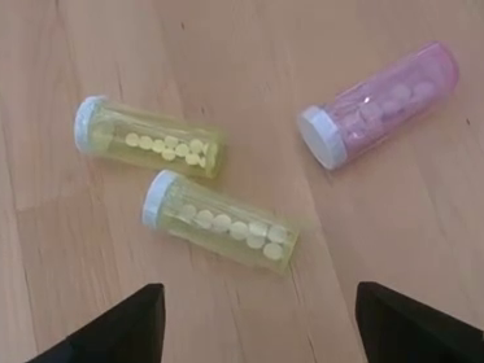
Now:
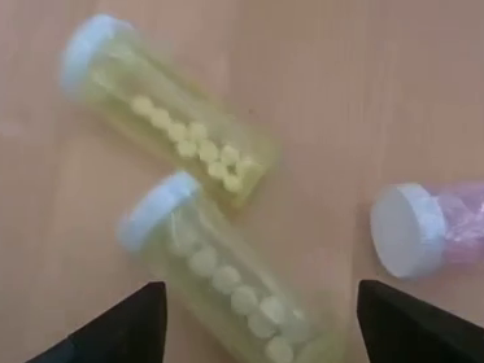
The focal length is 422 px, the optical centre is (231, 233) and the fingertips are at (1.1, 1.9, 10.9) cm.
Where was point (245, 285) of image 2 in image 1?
[237, 221]
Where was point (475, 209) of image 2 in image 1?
[360, 104]
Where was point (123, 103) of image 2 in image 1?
[121, 143]
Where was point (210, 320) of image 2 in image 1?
[221, 250]
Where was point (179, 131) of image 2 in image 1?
[160, 145]
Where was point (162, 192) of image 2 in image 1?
[158, 187]
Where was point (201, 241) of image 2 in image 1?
[195, 206]
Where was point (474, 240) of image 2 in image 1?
[375, 121]
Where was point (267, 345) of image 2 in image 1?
[263, 251]
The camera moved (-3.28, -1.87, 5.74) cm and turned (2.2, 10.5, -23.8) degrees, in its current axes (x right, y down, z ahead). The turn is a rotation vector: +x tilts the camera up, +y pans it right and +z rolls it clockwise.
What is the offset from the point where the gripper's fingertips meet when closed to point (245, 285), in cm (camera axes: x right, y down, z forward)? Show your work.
In image 1: (237, 221)
Lens distortion: small
Corrected for the turn = (237, 221) rotated by (-2.2, -10.5, 23.8) degrees = (162, 224)
Disparity in x = 162 - 245 = -83 px
Pixels from centre = 162 - 231 = -69 px
Depth = (focal length * move right - pixels from centre * move ahead) / disparity = (422 * (-3.28) - (-69) * 5.74) / (-83) = (-1384.16 - (-396.06)) / (-83) = -988.1 / (-83) = 11.9 cm
Right of the camera = (x - centre x) * depth / focal length = (245 - 231) * 11.9 / 422 = 0.4 cm
Down from the camera = (y - centre y) * depth / focal length = (285 - 233) * 11.9 / 422 = 1.5 cm
From the fingertips = (right, down, depth) - fingertips = (0.4, 1.5, 11.9) - (1.1, 1.9, 10.9) = (-0.7, -0.4, 1.0) cm
Is that point where the fingertips would close? maybe
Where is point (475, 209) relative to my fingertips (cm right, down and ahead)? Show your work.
In image 1: (360, 104)
Lens distortion: small
Corrected for the turn = (360, 104) rotated by (-2.2, -10.5, 23.8) degrees = (315, 171)
Disparity in x = 315 - 475 = -160 px
Pixels from centre = 315 - 231 = 84 px
Depth = (focal length * move right - pixels from centre * move ahead) / disparity = (422 * (-3.28) - 84 * 5.74) / (-160) = (-1384.16 - 482.16) / (-160) = -1866.32 / (-160) = 11.7 cm
Right of the camera = (x - centre x) * depth / focal length = (475 - 231) * 11.7 / 422 = 6.8 cm
Down from the camera = (y - centre y) * depth / focal length = (209 - 233) * 11.7 / 422 = -0.7 cm
From the fingertips = (right, down, depth) - fingertips = (6.8, -0.7, 11.7) - (1.1, 1.9, 10.9) = (5.7, -2.6, 0.8) cm
Is that point where the fingertips would close? no
